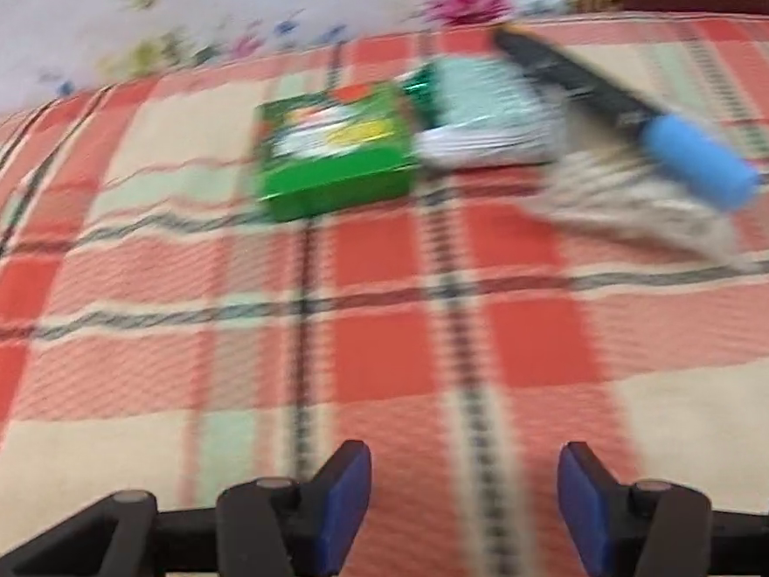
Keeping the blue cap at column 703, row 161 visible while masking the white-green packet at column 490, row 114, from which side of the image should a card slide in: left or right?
left
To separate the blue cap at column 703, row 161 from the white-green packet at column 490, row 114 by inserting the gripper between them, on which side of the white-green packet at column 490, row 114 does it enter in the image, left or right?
right
